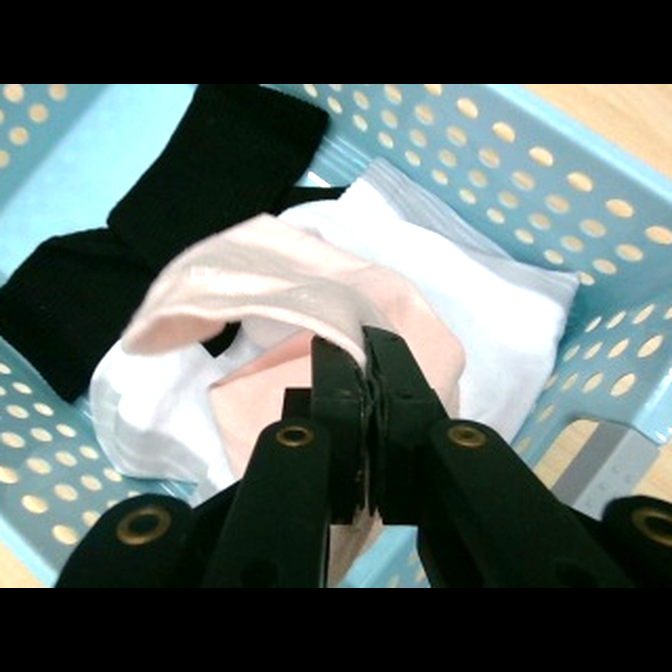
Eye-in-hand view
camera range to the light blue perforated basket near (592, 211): 16 centimeters
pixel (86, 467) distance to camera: 19 centimeters
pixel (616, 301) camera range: 19 centimeters
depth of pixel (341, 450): 8 centimeters
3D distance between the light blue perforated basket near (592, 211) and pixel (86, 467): 22 centimeters
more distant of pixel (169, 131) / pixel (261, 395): pixel (169, 131)
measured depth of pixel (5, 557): 21 centimeters
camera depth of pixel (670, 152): 23 centimeters
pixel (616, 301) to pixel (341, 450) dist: 16 centimeters
